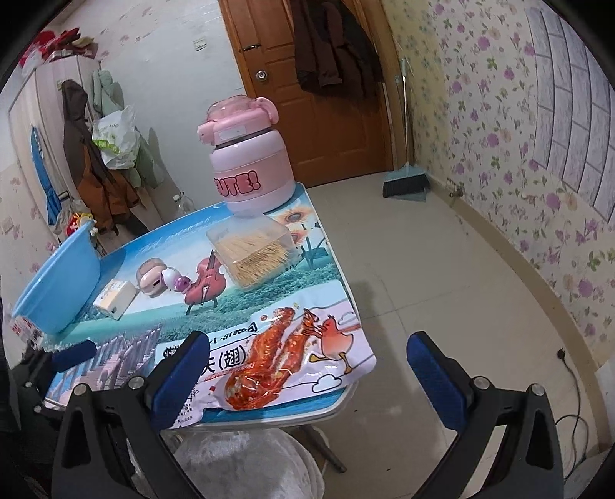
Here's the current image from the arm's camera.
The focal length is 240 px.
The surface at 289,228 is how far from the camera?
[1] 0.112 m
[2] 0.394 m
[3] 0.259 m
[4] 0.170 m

[3] 0.259 m

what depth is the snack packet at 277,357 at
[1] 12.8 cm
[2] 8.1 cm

[1] 12.8 cm

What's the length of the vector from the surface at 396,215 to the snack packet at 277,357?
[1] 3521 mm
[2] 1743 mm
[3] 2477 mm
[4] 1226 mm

[4] 1226 mm

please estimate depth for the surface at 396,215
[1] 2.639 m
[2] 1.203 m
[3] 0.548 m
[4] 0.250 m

[2] 1.203 m

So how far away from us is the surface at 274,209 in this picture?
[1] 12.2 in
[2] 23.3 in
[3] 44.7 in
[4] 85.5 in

[1] 12.2 in

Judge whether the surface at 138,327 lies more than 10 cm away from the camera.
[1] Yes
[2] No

[1] Yes

